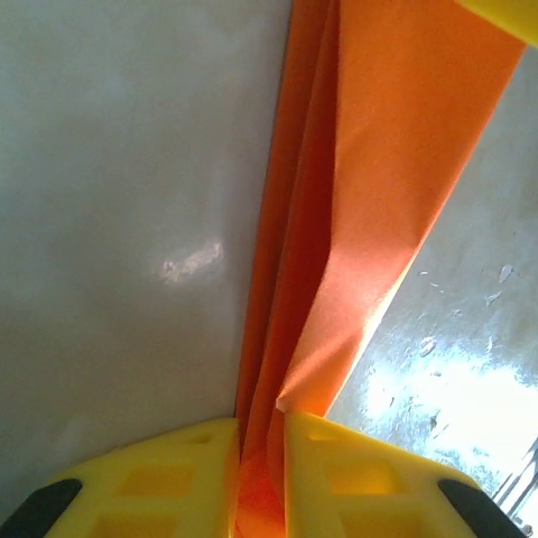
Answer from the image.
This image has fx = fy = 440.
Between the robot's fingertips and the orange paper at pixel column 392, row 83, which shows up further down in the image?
the robot's fingertips
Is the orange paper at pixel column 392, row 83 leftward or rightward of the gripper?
right
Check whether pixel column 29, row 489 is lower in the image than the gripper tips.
yes
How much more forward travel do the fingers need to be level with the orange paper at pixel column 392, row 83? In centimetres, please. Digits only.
1.6
